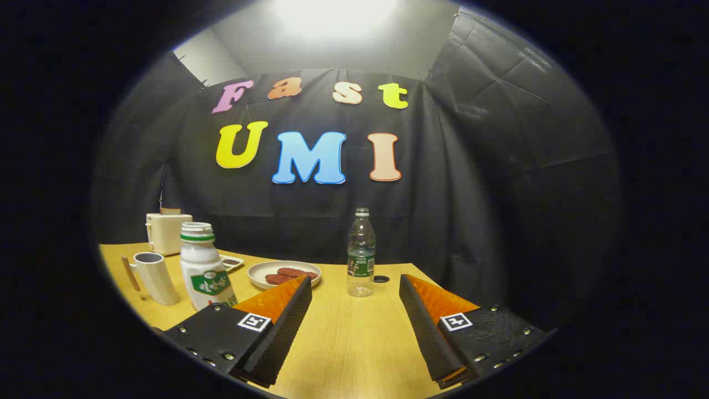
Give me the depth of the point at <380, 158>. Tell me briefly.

About 85.6 cm from the camera.

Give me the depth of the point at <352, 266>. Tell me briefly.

About 36.4 cm from the camera.

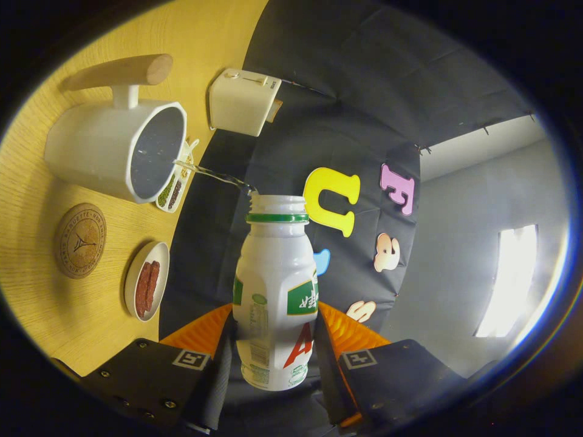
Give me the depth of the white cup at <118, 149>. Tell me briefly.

About 7.1 cm from the camera.

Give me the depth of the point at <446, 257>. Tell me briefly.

About 127.8 cm from the camera.

